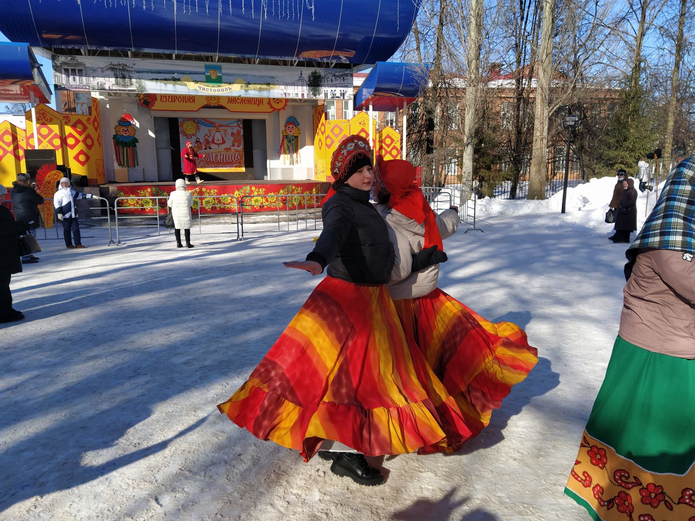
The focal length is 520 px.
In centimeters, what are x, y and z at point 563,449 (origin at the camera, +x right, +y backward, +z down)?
(134, -325, 117)

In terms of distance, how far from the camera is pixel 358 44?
54.8 feet

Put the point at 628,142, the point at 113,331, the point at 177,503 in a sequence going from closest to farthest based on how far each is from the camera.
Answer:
1. the point at 177,503
2. the point at 113,331
3. the point at 628,142

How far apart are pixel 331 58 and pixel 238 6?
3.41 metres

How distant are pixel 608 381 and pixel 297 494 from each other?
171cm

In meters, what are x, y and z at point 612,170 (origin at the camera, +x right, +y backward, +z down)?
(12.40, -24.29, -4.22)

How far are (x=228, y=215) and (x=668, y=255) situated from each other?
50.6 ft

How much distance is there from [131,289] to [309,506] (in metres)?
5.72

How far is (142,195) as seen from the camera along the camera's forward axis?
55.3 ft

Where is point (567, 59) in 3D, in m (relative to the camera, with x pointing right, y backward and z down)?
(7.89, -18.59, -7.23)

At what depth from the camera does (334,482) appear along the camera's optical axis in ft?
9.70

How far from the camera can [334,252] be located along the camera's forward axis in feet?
8.69

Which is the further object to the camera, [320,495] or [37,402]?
[37,402]

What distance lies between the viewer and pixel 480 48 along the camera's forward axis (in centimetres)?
1659

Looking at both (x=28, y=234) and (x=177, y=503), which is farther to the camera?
(x=28, y=234)

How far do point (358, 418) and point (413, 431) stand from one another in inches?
11.3

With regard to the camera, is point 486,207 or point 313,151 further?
point 313,151

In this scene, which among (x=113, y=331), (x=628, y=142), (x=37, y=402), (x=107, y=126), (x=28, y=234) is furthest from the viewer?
(x=628, y=142)

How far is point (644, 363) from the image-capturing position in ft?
7.81

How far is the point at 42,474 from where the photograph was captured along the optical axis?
120 inches

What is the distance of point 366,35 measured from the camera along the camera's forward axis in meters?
16.4

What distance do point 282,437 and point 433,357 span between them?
3.66 feet

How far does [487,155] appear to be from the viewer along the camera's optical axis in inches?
895
